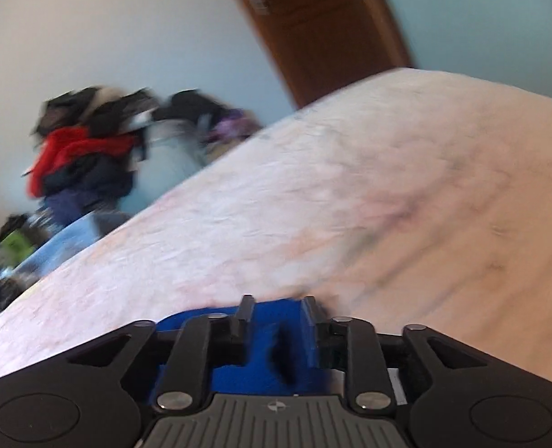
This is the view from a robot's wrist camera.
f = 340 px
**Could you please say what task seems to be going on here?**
Picking up or handling blue fabric

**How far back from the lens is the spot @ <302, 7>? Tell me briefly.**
1.87 meters or so.

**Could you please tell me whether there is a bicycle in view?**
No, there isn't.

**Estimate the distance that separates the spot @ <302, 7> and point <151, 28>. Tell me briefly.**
About 1.00 meters, straight-line.

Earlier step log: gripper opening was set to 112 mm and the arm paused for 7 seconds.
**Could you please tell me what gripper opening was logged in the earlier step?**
The gripper opening was logged as 112 mm.

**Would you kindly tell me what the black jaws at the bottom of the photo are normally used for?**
Gripping and holding objects

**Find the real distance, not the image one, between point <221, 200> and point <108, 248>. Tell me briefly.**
roughly 0.23 meters

